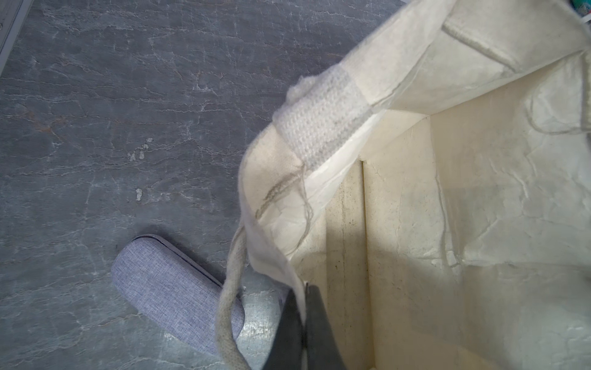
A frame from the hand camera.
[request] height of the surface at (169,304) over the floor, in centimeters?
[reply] ~2.9 cm
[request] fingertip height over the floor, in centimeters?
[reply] ~21.0 cm
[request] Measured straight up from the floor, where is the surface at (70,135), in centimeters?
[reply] ~0.0 cm
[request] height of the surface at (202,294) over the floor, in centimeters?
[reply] ~3.7 cm
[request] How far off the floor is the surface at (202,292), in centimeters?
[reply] ~3.7 cm
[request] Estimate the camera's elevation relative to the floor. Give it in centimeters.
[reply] ~30.8 cm
